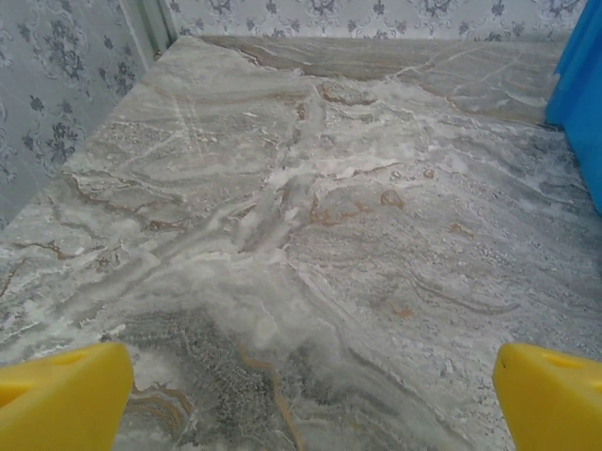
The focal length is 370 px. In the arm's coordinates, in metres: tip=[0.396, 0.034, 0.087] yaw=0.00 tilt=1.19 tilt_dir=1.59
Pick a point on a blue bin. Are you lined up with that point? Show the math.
Blue bin: pixel (574, 108)
Spot straight below the gripper: (319, 434)
Error right in the image: about 0.172 m
Error up in the image: about 0.184 m
Image right, in the arm's axes = (cos(yaw), sin(yaw)) = (cos(0.00), sin(0.00)) = (1.000, 0.000)
Image up, in the arm's axes = (-sin(yaw), cos(yaw)) = (0.000, 1.000)
Move = error right * image right + error up * image up = 0.172 * (1.000, 0.000) + 0.184 * (0.000, 1.000) = (0.172, 0.184) m
Goal = tip + move = (0.396, 0.034) + (0.172, 0.184) = (0.568, 0.218) m
Length of the move = sqrt(0.172^2 + 0.184^2) = 0.252 m
Lined up (within 0.02 m)? 0.252 >= 0.02, so no
